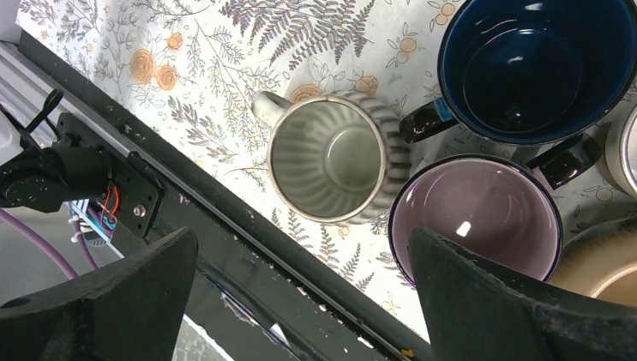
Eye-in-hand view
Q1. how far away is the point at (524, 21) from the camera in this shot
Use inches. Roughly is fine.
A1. ~10 inches

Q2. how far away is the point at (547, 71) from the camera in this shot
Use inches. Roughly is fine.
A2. ~10 inches

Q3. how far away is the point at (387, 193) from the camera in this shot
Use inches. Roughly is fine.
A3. ~10 inches

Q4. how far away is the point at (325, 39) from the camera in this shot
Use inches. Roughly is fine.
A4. ~13 inches

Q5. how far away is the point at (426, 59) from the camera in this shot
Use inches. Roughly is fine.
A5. ~12 inches

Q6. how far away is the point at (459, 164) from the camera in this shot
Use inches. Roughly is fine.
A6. ~8 inches

